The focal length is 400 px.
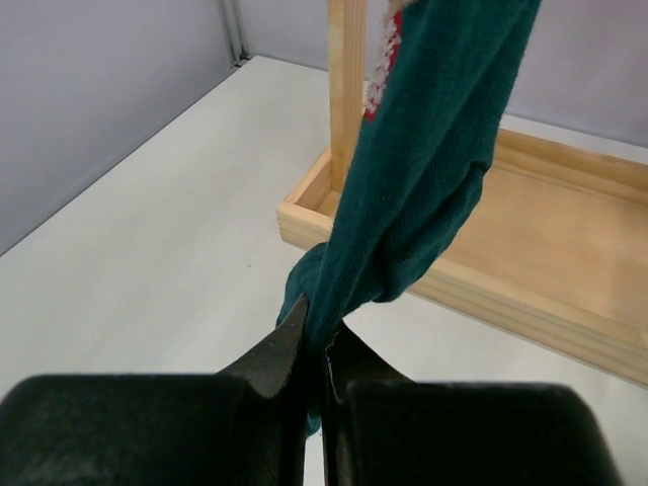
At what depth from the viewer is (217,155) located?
1.812ft

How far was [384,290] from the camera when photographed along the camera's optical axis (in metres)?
0.111

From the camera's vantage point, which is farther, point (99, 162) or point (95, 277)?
point (99, 162)

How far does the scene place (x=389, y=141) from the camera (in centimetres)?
8.0

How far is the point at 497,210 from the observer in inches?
18.04

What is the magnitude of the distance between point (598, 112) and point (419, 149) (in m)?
0.613

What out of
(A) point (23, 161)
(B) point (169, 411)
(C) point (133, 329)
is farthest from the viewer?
(A) point (23, 161)

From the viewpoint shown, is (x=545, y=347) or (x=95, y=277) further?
(x=95, y=277)

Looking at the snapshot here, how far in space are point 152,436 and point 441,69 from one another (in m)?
0.074

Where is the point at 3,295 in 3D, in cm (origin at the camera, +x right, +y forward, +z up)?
(-34.4, 42.1, -5.2)

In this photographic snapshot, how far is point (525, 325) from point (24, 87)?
24.50 inches

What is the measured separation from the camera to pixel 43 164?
1.751 feet

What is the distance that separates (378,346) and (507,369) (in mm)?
114

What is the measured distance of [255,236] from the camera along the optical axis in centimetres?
45.6

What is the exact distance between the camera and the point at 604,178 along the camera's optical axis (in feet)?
1.462

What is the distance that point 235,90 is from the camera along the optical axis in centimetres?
65.8

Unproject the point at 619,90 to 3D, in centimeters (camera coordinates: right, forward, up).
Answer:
(38.9, 51.7, 20.5)

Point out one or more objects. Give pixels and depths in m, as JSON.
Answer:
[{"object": "teal sock", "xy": [425, 182], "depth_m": 0.093}]
